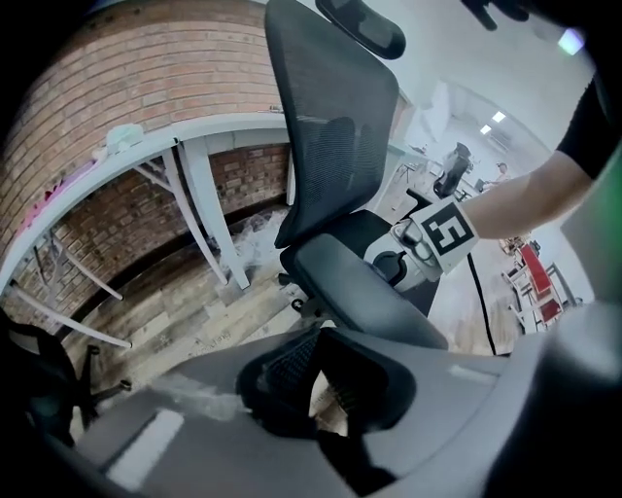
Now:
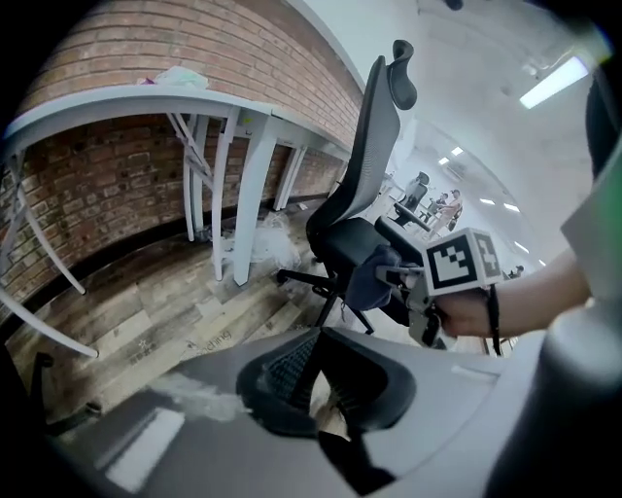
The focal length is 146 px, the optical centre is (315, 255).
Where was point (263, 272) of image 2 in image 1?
[267, 275]
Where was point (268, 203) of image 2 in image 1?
[280, 199]
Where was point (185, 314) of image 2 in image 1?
[195, 315]
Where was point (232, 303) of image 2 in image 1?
[235, 306]
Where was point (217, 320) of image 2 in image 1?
[221, 321]
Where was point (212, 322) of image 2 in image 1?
[217, 322]
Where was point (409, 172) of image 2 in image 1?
[447, 144]
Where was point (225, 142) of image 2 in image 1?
[173, 175]
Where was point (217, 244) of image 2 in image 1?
[209, 257]
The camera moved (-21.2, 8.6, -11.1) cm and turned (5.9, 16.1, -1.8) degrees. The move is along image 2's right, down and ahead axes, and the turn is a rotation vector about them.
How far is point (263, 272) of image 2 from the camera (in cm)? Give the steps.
In image 1: (267, 275)
Lens distortion: small
Corrected for the turn = (267, 275) rotated by (-5.9, -16.1, 1.8) degrees = (213, 292)
Disparity in x = 213 - 263 = -50 px
Pixels from centre = 213 - 315 = -102 px
Depth = (focal length · move right - pixels from centre · move ahead) / disparity = (146 · (-21.2) - (-102) · (-11.1)) / (-50) = (-3095.2 - 1132.2) / (-50) = -4227.4 / (-50) = 84.5 cm
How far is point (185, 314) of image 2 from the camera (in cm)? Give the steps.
In image 1: (195, 315)
Lens distortion: too large to triangulate
Estimated depth ≈ 49.3 cm
